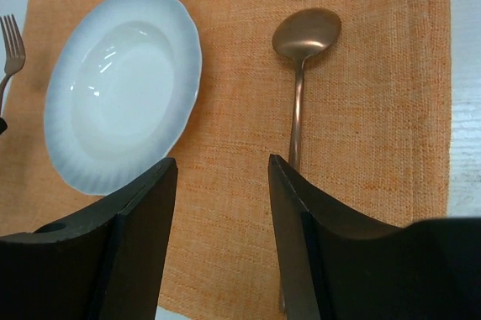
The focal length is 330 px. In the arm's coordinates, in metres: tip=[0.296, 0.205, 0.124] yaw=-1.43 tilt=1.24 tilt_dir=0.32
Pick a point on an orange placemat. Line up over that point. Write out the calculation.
Orange placemat: at (377, 133)
Going straight down, the gripper lands at: (290, 185)
Error right in the image ≈ 0.059 m
Error up in the image ≈ 0.027 m
Image right, in the arm's axes = (cos(yaw), sin(yaw)) = (cos(-1.43), sin(-1.43)) = (0.140, -0.990)
Image up, in the arm's axes = (-sin(yaw), cos(yaw)) = (0.990, 0.140)
Move = error right × image right + error up × image up = 0.059 × (0.140, -0.990) + 0.027 × (0.990, 0.140) = (0.035, -0.055) m
Goal = tip + move = (0.296, 0.205) + (0.035, -0.055) = (0.331, 0.150) m
Distance to move = √(0.035² + (-0.055)²) = 0.065 m
Lined up to begin with (within 0.02 m)? 0.065 ≥ 0.02, so no
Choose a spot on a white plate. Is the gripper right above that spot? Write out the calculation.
White plate: at (123, 91)
Going straight down, the gripper lands at: (290, 185)
Error right in the image ≈ -0.152 m
Error up in the image ≈ 0.097 m
Image right, in the arm's axes = (cos(yaw), sin(yaw)) = (cos(-1.43), sin(-1.43)) = (0.140, -0.990)
Image up, in the arm's axes = (-sin(yaw), cos(yaw)) = (0.990, 0.140)
Move = error right × image right + error up × image up = -0.152 × (0.140, -0.990) + 0.097 × (0.990, 0.140) = (0.075, 0.164) m
Goal = tip + move = (0.296, 0.205) + (0.075, 0.164) = (0.371, 0.369) m
Distance to move = √(0.075² + 0.164²) = 0.180 m
Lined up (within 0.02 m)? 0.180 ≥ 0.02, so no
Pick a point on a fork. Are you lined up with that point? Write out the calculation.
Fork: at (14, 46)
Going straight down, the gripper lands at: (290, 185)
Error right in the image ≈ -0.275 m
Error up in the image ≈ 0.160 m
Image right, in the arm's axes = (cos(yaw), sin(yaw)) = (cos(-1.43), sin(-1.43)) = (0.140, -0.990)
Image up, in the arm's axes = (-sin(yaw), cos(yaw)) = (0.990, 0.140)
Move = error right × image right + error up × image up = -0.275 × (0.140, -0.990) + 0.160 × (0.990, 0.140) = (0.120, 0.295) m
Goal = tip + move = (0.296, 0.205) + (0.120, 0.295) = (0.416, 0.500) m
Distance to move = √(0.120² + 0.295²) = 0.318 m
Lined up (within 0.02 m)? 0.318 ≥ 0.02, so no
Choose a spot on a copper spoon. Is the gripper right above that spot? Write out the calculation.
Copper spoon: at (309, 30)
Going straight down, the gripper lands at: (290, 185)
Error right in the image ≈ 0.028 m
Error up in the image ≈ 0.100 m
Image right, in the arm's axes = (cos(yaw), sin(yaw)) = (cos(-1.43), sin(-1.43)) = (0.140, -0.990)
Image up, in the arm's axes = (-sin(yaw), cos(yaw)) = (0.990, 0.140)
Move = error right × image right + error up × image up = 0.028 × (0.140, -0.990) + 0.100 × (0.990, 0.140) = (0.103, -0.014) m
Goal = tip + move = (0.296, 0.205) + (0.103, -0.014) = (0.399, 0.191) m
Distance to move = √(0.103² + (-0.014)²) = 0.104 m
Lined up (within 0.02 m)? 0.104 ≥ 0.02, so no
